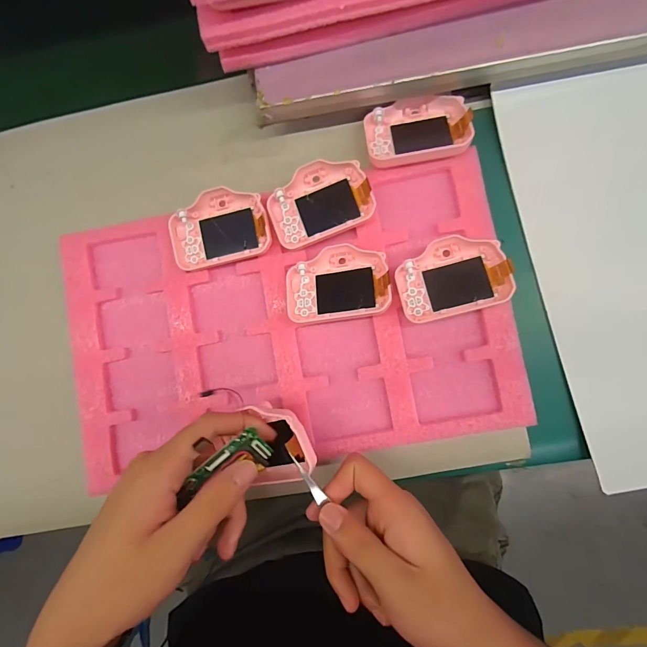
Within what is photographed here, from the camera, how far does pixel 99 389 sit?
12.29 inches

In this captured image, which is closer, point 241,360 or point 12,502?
point 241,360

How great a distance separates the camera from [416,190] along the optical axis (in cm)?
30.9

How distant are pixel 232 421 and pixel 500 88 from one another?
34.4 centimetres

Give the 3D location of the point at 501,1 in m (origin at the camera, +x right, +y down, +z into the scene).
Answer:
(0.131, -0.236, 0.265)

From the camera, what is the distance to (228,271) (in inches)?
12.45

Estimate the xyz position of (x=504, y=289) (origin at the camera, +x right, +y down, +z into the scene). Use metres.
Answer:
(0.139, -0.026, 0.277)

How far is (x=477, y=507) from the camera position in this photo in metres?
0.423

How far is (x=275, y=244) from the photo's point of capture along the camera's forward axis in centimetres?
30.7

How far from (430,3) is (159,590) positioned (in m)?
0.418

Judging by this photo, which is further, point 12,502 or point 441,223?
point 12,502

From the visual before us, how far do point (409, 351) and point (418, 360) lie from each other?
0.48 inches

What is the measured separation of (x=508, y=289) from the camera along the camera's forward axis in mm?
276

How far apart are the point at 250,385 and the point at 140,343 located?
0.350 ft

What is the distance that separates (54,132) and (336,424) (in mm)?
371

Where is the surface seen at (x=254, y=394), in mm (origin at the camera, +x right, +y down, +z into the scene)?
(-58, 60, 306)

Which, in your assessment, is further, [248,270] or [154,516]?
[248,270]

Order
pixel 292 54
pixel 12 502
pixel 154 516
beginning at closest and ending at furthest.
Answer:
pixel 154 516
pixel 292 54
pixel 12 502

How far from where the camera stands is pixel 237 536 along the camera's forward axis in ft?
0.806

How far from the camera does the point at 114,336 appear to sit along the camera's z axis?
0.323m

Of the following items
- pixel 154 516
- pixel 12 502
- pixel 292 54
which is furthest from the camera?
pixel 12 502

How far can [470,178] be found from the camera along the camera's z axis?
299 millimetres

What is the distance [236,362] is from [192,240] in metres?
0.113
